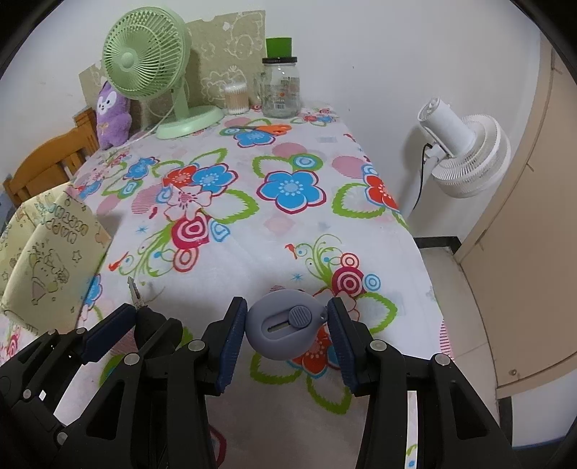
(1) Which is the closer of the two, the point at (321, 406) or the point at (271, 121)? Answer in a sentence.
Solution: The point at (321, 406) and the point at (271, 121) differ in depth, and the closer of them is the point at (321, 406).
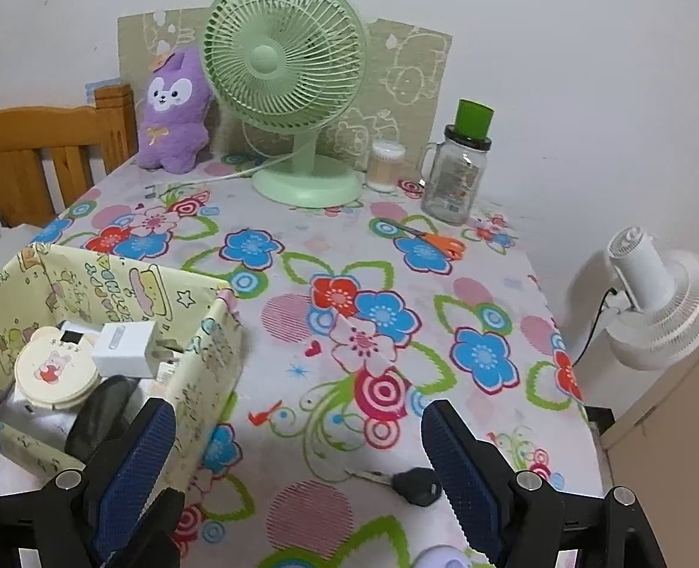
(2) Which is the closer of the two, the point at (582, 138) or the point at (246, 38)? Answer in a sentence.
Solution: The point at (582, 138) and the point at (246, 38) differ in depth, and the closer of them is the point at (246, 38).
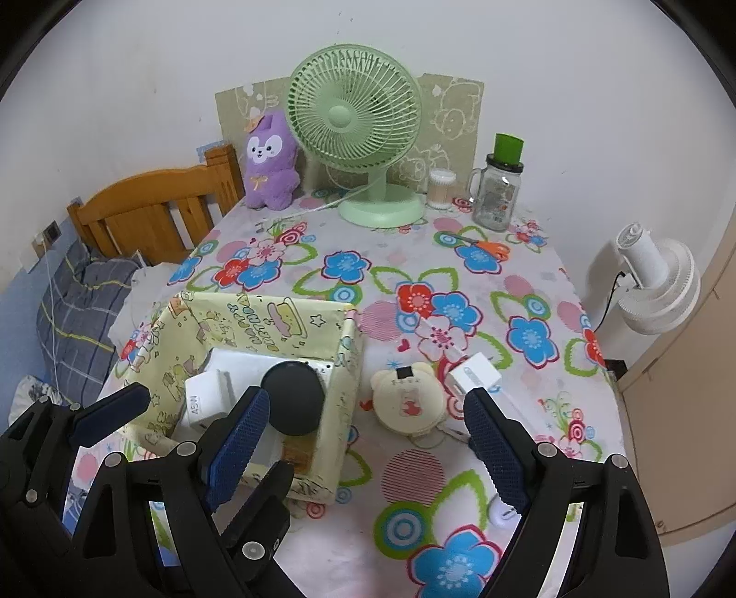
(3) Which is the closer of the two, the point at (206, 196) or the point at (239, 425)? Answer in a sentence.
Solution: The point at (206, 196) and the point at (239, 425) differ in depth, and the closer of them is the point at (239, 425).
